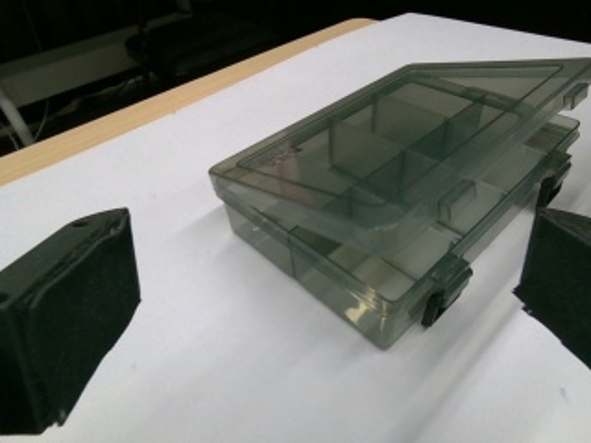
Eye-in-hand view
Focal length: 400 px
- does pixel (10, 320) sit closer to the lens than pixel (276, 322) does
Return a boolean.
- true
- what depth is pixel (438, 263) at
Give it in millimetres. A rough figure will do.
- approximately 178 mm
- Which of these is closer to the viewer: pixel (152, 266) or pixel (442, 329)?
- pixel (442, 329)
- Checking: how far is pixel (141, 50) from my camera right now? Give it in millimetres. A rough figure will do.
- approximately 1166 mm
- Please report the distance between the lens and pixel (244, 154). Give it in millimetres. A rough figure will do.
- approximately 247 mm
